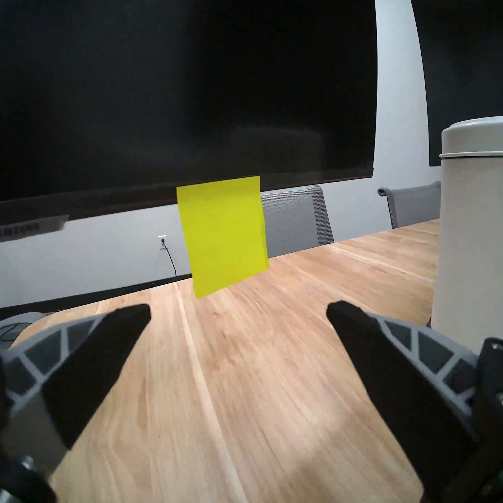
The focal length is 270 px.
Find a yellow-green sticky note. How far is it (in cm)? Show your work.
Position in the image: (221, 213)
Edges: (217, 181), (231, 283)
Size in pixels = sqrt((231 - 217)^2 + (283 - 181)^2) = 103 px
Actual size ≈ 7.6 cm
Depth = focal length * actual size / size in pixels = 270 * 7.6 / 103 = 19.9 cm
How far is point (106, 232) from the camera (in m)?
2.198
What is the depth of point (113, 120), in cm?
13.4
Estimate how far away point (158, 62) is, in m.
0.144
